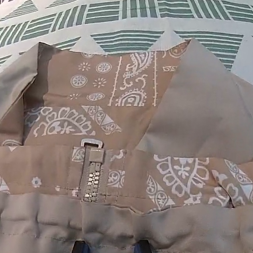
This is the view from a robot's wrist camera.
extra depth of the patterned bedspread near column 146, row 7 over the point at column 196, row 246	15cm
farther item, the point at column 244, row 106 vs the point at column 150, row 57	the point at column 150, row 57
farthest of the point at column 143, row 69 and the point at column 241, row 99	the point at column 143, row 69
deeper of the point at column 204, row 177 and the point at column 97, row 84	the point at column 97, row 84
